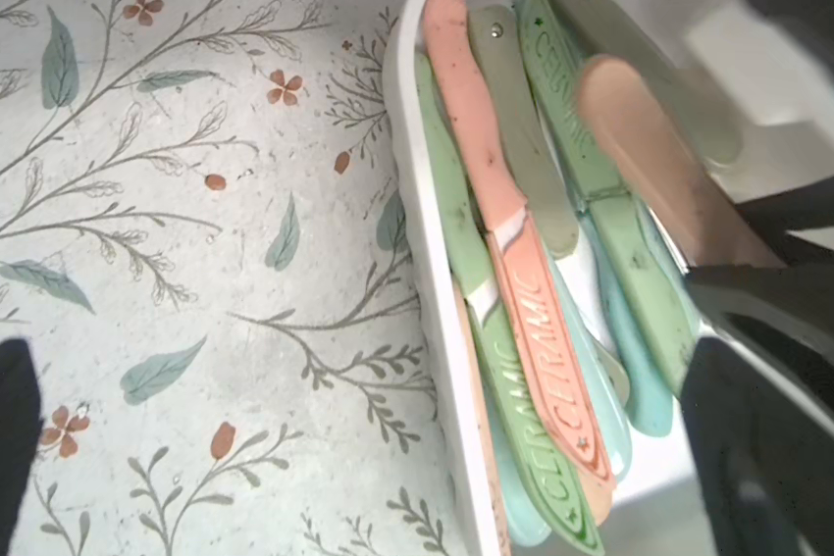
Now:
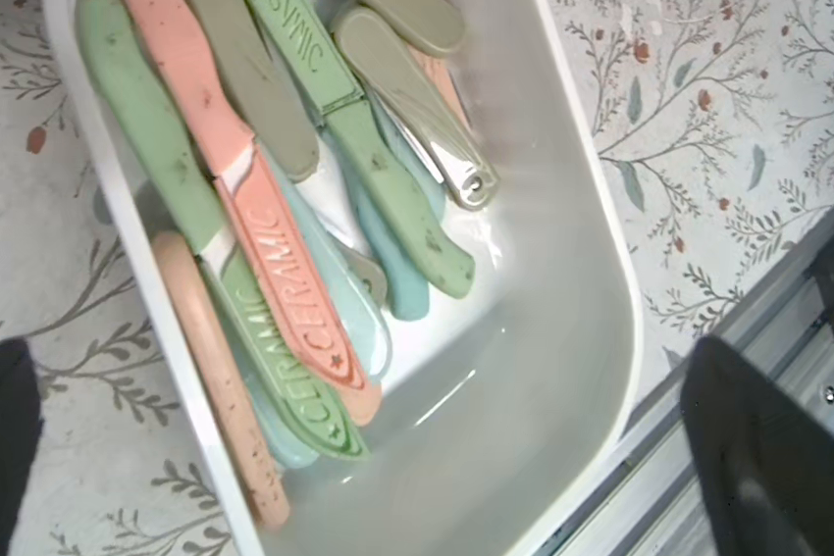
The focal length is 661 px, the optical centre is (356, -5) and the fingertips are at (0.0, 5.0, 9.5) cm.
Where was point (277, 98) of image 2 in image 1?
[545, 175]
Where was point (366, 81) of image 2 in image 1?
[633, 178]
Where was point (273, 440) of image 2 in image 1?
[508, 502]
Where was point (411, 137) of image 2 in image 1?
[672, 244]
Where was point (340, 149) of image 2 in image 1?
[598, 239]
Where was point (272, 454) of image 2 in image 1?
[505, 515]
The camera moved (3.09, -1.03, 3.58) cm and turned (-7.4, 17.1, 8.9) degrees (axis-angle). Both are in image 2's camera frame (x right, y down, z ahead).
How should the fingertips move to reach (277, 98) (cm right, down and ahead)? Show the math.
Same point in image 1: (545, 175)
Lens distortion: small
Corrected for the turn = (545, 175) rotated by (7.4, -17.1, -8.9) degrees = (359, 66)
Parallax in x = 359 - 277 = 82 px
Pixels from centre = 359 - 356 = 3 px
Depth = (focal length × move right - pixels from centre × move ahead) / parallax = (661 × 3.09 - 3 × 3.58) / 82 = (2042.49 - 10.74) / 82 = 2031.75 / 82 = 24.8 cm
Right of the camera ≈ -3.0 cm
Down from the camera ≈ 3.6 cm
From the fingertips = (right, down, depth) - fingertips = (-3.0, 3.6, 24.8) - (0.0, 5.0, 9.5) = (-3.0, -1.4, 15.3) cm
Would closing now pinch that exact spot? no
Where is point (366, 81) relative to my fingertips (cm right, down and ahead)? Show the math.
Same point in image 1: (633, 178)
Lens distortion: small
Corrected for the turn = (633, 178) rotated by (7.4, -17.1, -8.9) degrees = (434, 52)
Parallax in x = 434 - 366 = 68 px
Pixels from centre = 434 - 356 = 78 px
Depth = (focal length × move right - pixels from centre × move ahead) / parallax = (661 × 3.09 - 78 × 3.58) / 68 = (2042.49 - 279.24) / 68 = 1763.25 / 68 = 25.9 cm
Right of the camera ≈ 0.4 cm
Down from the camera ≈ 3.2 cm
From the fingertips = (right, down, depth) - fingertips = (0.4, 3.2, 25.9) - (0.0, 5.0, 9.5) = (0.4, -1.8, 16.4) cm
Would closing now pinch that exact spot? no
